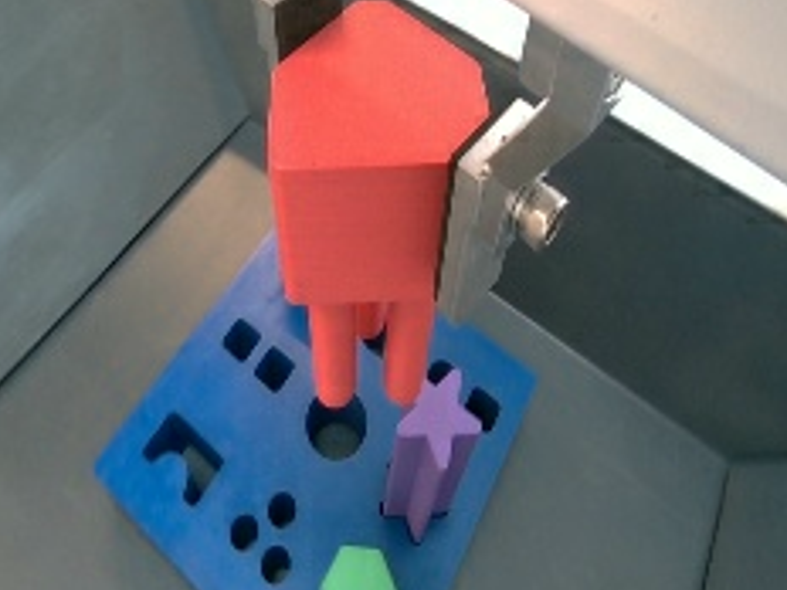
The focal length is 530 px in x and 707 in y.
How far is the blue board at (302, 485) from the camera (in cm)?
35.1
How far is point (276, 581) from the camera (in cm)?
36.9
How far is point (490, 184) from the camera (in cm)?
10.4
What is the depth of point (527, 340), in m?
0.466
